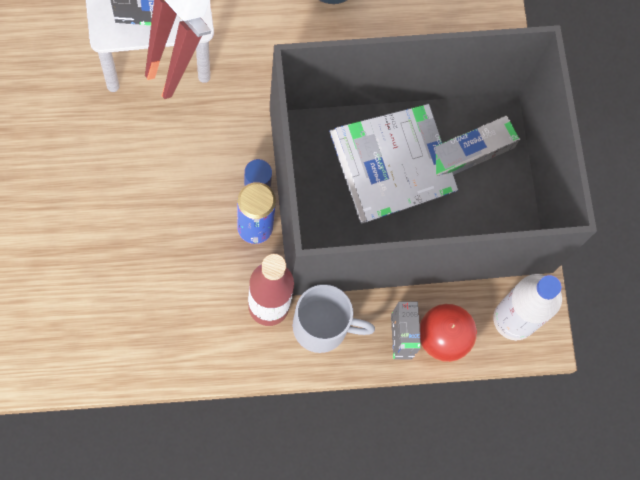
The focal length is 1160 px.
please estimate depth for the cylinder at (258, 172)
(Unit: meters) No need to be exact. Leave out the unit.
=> 1.7
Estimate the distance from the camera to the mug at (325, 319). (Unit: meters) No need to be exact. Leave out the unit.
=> 1.7
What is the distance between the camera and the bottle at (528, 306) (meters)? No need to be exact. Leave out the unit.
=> 1.6
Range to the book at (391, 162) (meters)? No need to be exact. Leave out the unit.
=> 1.7
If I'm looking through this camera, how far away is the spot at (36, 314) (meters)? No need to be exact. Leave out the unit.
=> 1.7
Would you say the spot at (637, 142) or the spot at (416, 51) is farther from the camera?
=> spot at (637, 142)
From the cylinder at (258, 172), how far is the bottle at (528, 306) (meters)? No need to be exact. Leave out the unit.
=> 0.4
